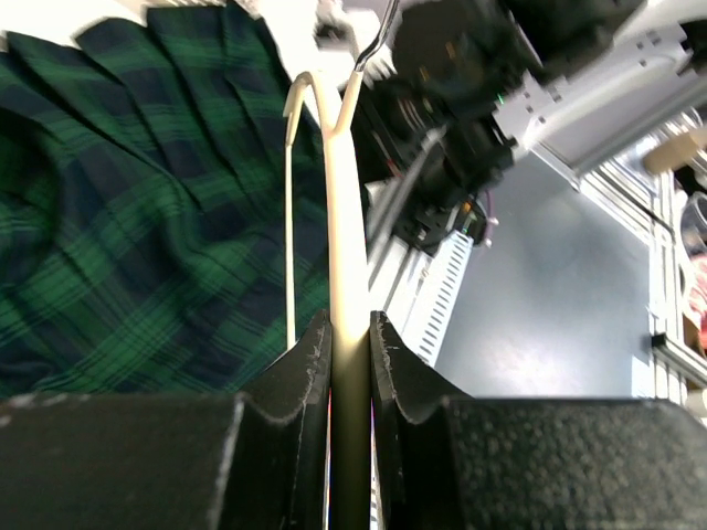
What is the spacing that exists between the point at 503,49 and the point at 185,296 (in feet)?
1.078

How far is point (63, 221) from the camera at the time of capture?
1.090 ft

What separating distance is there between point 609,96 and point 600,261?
0.393 metres

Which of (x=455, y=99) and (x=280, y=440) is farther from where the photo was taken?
(x=455, y=99)

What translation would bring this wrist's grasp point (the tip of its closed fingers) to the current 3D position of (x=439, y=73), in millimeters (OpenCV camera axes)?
(56, -144, 137)

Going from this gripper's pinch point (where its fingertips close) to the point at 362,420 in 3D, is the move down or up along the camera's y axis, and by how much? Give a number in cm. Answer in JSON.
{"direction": "down", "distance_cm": 2.4}

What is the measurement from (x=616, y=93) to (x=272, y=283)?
41.3cm

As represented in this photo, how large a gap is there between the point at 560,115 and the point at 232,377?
1.423ft

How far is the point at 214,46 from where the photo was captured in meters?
0.529

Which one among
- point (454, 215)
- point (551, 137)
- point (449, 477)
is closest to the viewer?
point (449, 477)

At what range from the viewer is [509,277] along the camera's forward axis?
0.640 metres

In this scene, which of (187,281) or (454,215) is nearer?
(187,281)

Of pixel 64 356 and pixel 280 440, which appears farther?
pixel 64 356

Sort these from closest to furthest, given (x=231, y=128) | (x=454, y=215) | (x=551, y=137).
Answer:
(x=231, y=128) < (x=454, y=215) < (x=551, y=137)

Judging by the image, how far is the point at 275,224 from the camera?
0.482 m

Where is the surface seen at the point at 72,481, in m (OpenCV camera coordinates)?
(-0.021, 0.016, 0.031)

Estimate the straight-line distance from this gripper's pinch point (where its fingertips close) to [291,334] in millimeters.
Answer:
310

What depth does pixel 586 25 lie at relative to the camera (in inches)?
11.31

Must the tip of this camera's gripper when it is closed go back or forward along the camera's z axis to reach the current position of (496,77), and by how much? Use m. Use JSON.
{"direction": "forward", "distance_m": 0.170}

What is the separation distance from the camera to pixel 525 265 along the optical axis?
667mm

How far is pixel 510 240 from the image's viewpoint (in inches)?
26.64

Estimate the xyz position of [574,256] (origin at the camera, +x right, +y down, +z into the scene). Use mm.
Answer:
(373, -12, 736)

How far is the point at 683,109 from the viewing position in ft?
2.272

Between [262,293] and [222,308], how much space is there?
44 mm

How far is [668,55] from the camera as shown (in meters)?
0.430

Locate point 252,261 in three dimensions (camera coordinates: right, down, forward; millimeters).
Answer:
(-105, -3, 439)

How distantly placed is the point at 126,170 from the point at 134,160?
1.3 centimetres
